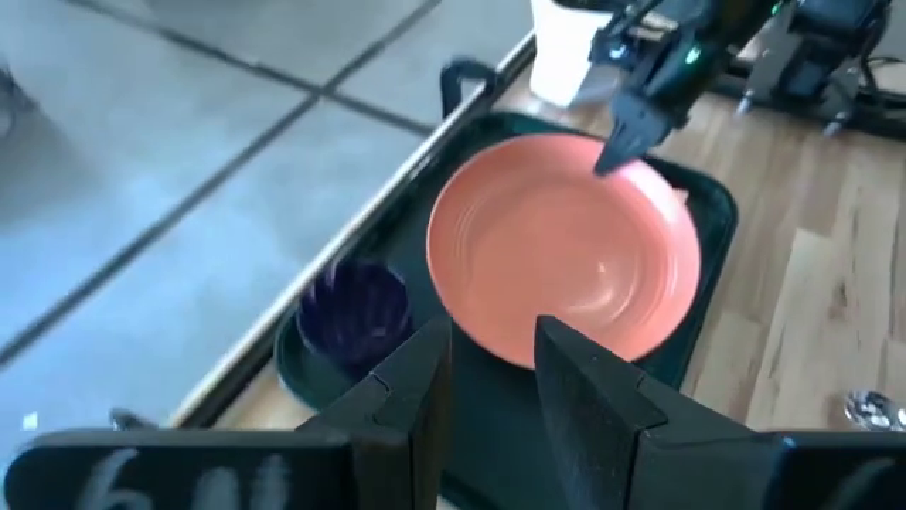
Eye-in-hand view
What lateral correction lines the TCP up with the spoon in cm? Round it. Use signs: + is right.

33

The tray at pixel (499, 475) is on the left or the right of the end effector?

right

Question for the scene: gripper goes 40 centimeters ahead in its facing direction — is the tray at pixel (499, 475) still beyond it? Return a boolean.

False

In the gripper's own coordinates, how far up or down is the spoon from its approach axis in cm? Round it. Positive means up.

-19

Tell me how much farther the gripper must advance to line up with the spoon. [cm] Round it.

21

